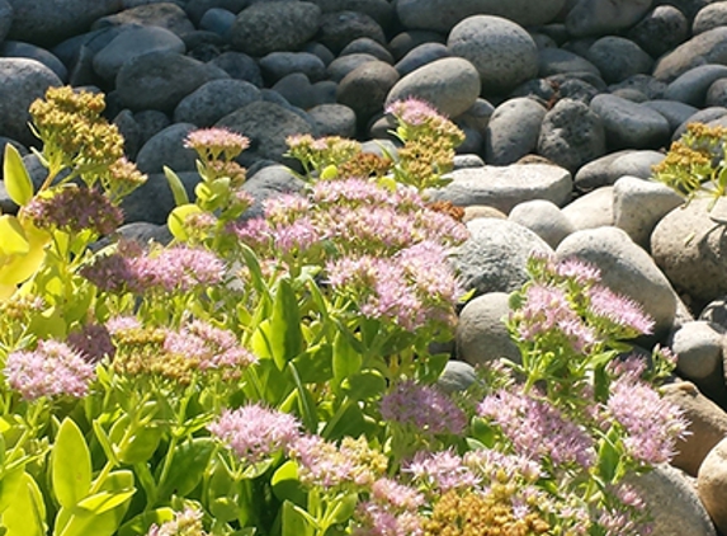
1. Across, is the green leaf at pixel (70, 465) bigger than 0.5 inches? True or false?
True.
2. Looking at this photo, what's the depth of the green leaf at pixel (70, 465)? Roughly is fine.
44 inches.
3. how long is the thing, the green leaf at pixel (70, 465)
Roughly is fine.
2 inches.
